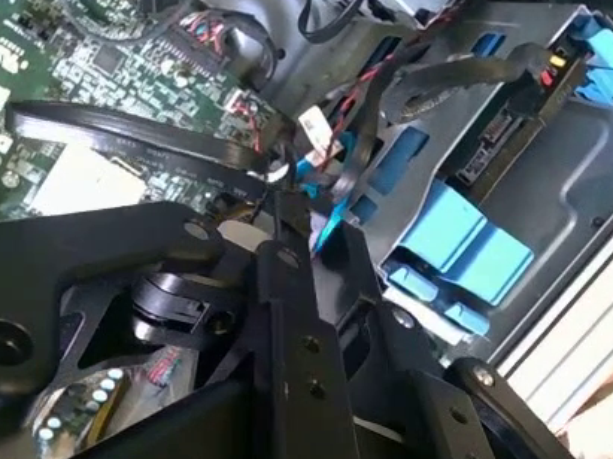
Could you tell me how far apart the black connector seen at (524,84) and the surface at (3,81) really are?
Answer:
around 0.229 m
Compared with the surface at (109,306), is the black connector seen at (524,84) farther from the camera?
Answer:
yes
How far off is the surface at (333,303) from whoever took this picture?
Answer:
around 0.131 m
How far into the scene is the surface at (27,237), counting from the camera?
Answer:
around 0.084 m
Estimate depth: the surface at (595,409).
Answer:
around 0.645 m
Guess how far the surface at (604,35) is from the lens.
Answer:
around 0.200 m
depth from camera for the surface at (373,455)
Answer:
around 0.085 m
From this vantage point, how far off is the surface at (3,81)?
Answer:
around 0.276 m
